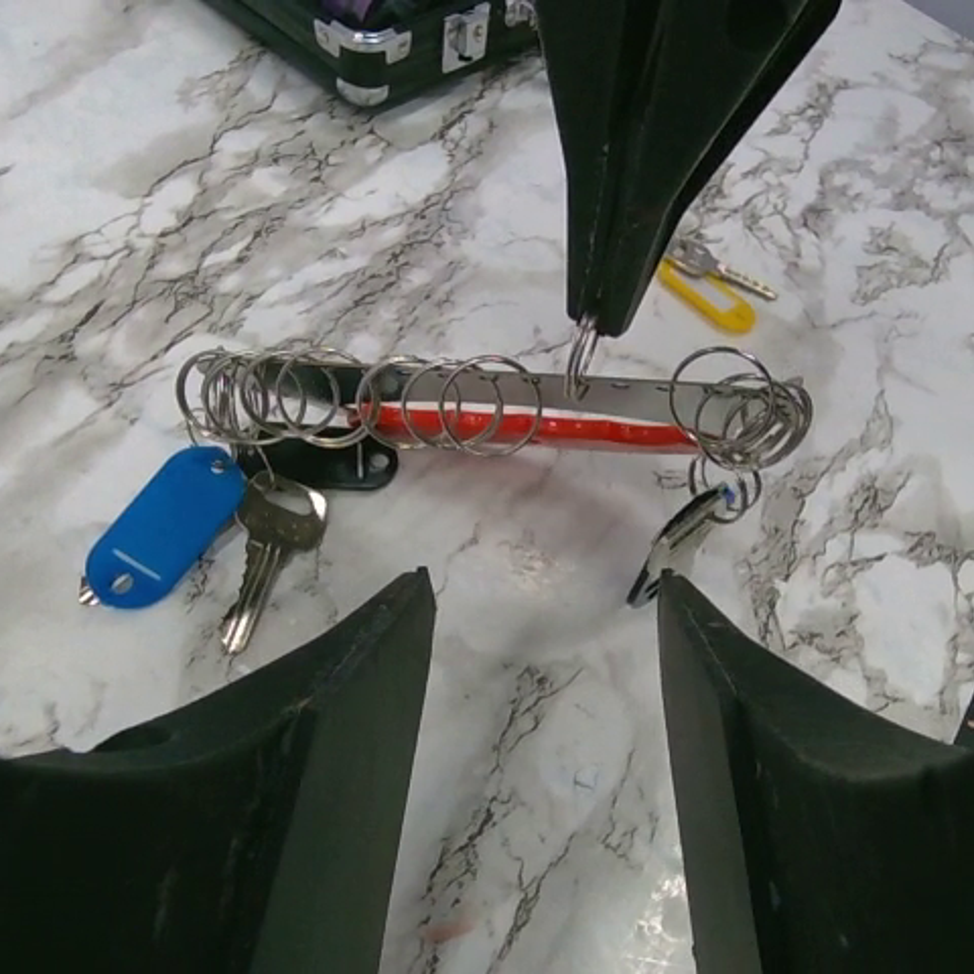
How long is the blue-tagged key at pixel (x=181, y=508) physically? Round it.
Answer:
That's around 5 cm.
